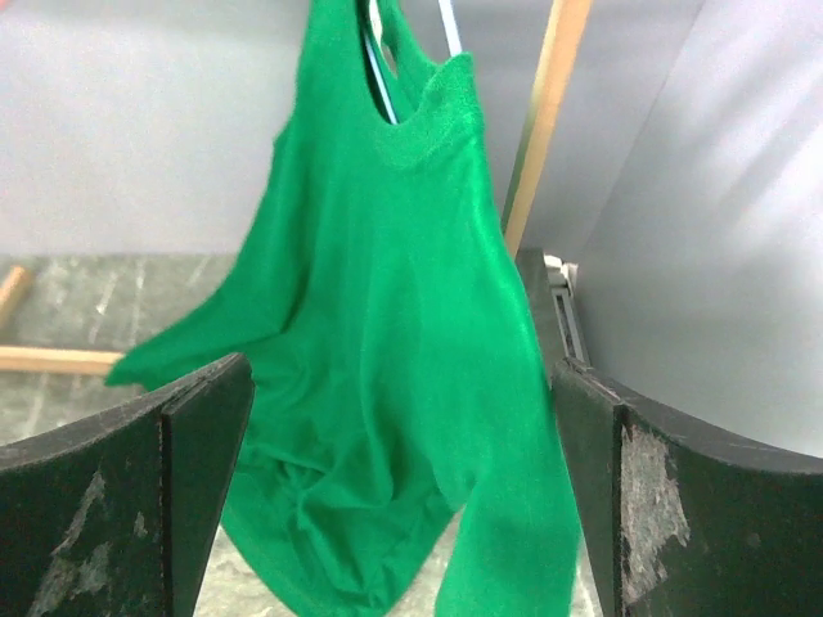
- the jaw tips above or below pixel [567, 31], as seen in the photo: below
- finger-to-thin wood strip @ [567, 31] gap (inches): 7.3
